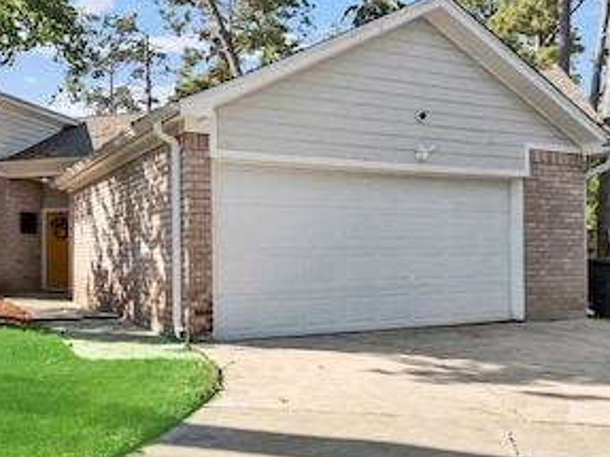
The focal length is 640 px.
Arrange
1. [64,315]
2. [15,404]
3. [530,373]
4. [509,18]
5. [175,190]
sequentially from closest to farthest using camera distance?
[15,404]
[530,373]
[175,190]
[64,315]
[509,18]

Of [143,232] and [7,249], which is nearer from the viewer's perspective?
[143,232]

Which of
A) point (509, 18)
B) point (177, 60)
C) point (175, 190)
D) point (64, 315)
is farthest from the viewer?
point (177, 60)

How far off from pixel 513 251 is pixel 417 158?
2411mm

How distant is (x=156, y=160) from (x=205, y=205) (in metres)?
1.34

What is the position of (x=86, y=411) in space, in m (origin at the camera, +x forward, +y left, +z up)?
(4.60, 1.61, -1.33)

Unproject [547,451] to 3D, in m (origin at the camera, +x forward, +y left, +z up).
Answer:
(4.19, -1.48, -1.38)

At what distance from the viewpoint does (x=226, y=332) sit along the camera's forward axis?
8.28 meters

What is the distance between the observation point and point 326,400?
5.33 meters

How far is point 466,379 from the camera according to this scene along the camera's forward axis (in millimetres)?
6358

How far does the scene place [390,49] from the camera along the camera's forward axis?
945 cm

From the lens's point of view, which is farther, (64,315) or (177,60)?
(177,60)

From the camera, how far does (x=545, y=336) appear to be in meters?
9.20

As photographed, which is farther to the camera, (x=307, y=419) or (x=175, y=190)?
(x=175, y=190)

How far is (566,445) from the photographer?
14.2 ft

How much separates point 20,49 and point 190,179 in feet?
24.8

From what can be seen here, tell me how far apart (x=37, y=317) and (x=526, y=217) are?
27.3 feet

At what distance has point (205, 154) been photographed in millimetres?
7987

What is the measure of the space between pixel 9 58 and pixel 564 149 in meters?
11.0

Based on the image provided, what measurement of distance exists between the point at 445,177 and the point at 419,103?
1.23 meters

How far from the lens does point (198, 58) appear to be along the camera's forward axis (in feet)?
93.2

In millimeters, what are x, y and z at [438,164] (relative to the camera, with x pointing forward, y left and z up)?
(9843, -1960, 964)

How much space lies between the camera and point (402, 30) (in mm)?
9545
